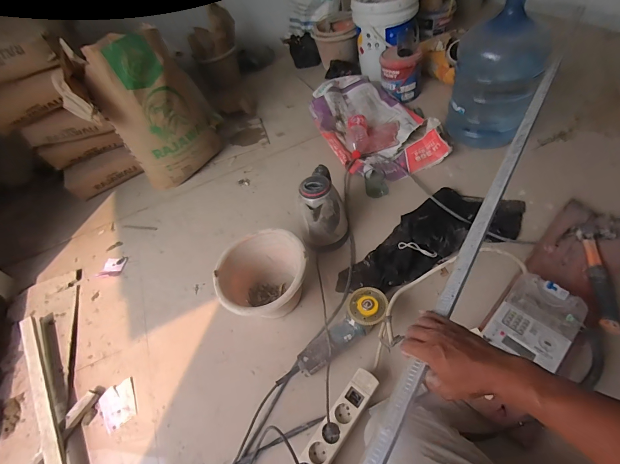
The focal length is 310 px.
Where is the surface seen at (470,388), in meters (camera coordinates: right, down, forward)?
(0.196, 0.192, 0.385)

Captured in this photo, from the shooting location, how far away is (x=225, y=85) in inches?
69.50

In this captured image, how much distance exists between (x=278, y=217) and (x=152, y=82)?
618 mm

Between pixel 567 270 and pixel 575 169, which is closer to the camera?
pixel 567 270

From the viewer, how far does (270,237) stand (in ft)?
2.954

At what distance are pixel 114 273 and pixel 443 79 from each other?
61.62 inches

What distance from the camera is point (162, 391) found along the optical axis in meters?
0.818

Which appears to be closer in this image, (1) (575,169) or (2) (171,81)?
(1) (575,169)

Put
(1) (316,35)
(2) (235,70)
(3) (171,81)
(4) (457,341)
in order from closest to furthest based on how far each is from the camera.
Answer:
(4) (457,341), (3) (171,81), (1) (316,35), (2) (235,70)

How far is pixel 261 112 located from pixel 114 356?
1.222m

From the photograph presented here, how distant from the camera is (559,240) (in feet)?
2.700

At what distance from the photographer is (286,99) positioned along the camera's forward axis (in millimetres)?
1612

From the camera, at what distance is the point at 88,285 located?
1083 millimetres

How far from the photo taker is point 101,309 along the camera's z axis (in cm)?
102.4

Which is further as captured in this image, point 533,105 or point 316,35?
point 316,35

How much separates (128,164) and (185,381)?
1.001m

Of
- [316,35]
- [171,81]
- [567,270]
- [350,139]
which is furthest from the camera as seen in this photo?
[316,35]

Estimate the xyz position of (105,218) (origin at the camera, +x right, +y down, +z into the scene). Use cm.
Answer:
(-84.1, -5.7, 129.8)

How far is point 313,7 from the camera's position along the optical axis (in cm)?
176.7

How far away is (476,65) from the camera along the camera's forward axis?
964 mm

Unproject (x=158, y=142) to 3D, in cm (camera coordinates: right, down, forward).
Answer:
(-56.0, -33.3, 116.7)

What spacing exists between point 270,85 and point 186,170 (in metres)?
0.757

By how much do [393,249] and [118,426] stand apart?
85.5 centimetres
